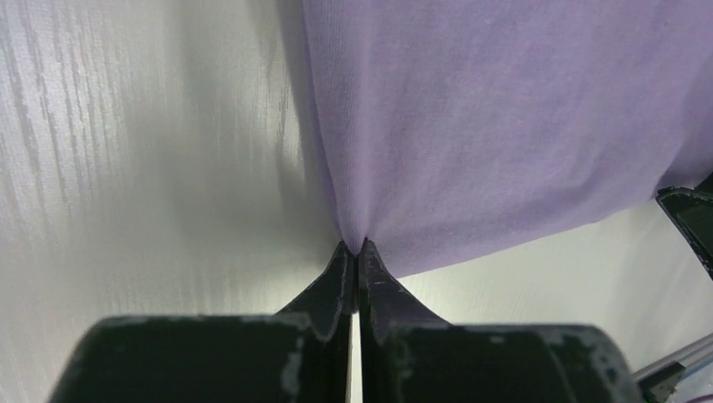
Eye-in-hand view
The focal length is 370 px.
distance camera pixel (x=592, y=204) 209 mm
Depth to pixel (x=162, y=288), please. 123 mm
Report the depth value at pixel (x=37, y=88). 89 mm
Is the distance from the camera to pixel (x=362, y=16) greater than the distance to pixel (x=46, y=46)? yes
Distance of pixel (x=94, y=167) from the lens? 100 mm
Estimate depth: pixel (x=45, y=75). 89 mm
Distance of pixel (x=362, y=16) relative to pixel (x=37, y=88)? 86 mm
